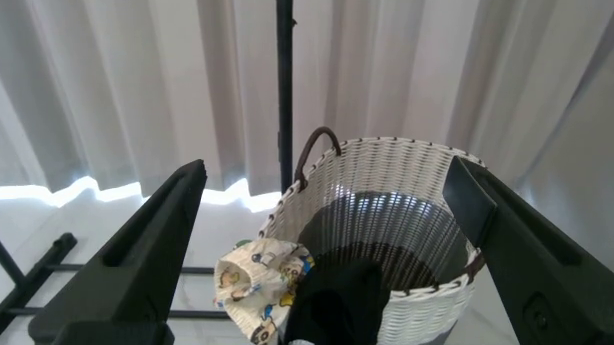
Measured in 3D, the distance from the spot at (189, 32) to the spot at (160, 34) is 3.5 inches.
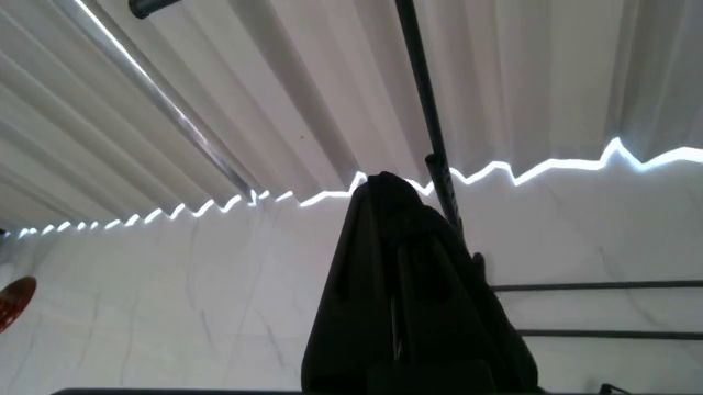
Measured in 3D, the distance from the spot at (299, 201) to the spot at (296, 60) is 26.6 inches.
